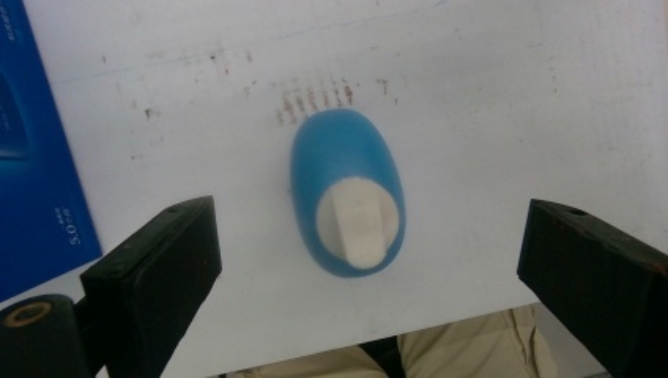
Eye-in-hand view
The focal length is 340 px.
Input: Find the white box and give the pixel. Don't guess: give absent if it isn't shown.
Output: absent
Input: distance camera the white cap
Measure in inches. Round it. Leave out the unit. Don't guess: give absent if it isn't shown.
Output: 5
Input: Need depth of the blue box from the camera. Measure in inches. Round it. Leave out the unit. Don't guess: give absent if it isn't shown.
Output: 10
